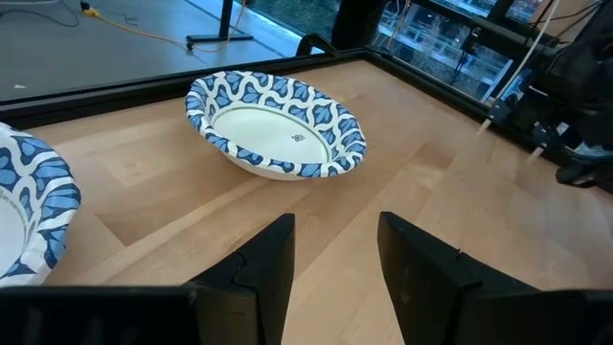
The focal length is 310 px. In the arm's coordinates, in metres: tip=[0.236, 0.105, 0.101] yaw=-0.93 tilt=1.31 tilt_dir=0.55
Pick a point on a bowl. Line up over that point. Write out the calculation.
Bowl: pixel (283, 130)
Spot straight below the gripper: below the picture
Error right in the picture ≈ -0.009 m
Error up in the picture ≈ 0.240 m
Picture right, in the arm's axes = (cos(yaw), sin(yaw)) = (cos(-0.93), sin(-0.93)) = (0.598, -0.802)
Picture up, in the arm's axes = (-sin(yaw), cos(yaw)) = (0.802, 0.598)
Move = error right · picture right + error up · picture up = -0.009 · (0.598, -0.802) + 0.240 · (0.802, 0.598) = (0.187, 0.151) m
New position = tip + move = (0.236, 0.105) + (0.187, 0.151) = (0.423, 0.256) m
Length of the move = √(0.187² + 0.151²) = 0.240 m
Lined up before moving (within 0.02 m)? 0.240 ≥ 0.02, so no
